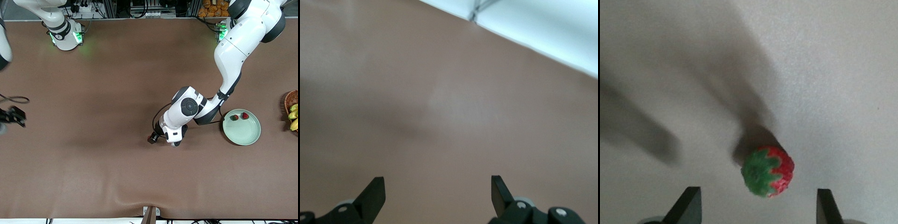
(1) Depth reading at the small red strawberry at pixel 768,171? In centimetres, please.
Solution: 17.1 centimetres
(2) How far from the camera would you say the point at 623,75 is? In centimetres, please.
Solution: 15.3 centimetres
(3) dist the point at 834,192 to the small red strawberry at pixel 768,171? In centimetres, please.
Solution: 8.2 centimetres
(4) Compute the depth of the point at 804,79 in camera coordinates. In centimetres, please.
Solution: 17.3 centimetres
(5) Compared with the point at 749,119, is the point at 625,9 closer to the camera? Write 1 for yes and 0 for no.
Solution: 1
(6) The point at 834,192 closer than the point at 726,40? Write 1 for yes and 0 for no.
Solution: 0
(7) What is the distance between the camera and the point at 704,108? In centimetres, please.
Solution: 17.0 centimetres
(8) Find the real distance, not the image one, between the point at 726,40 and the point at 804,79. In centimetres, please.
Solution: 5.3 centimetres
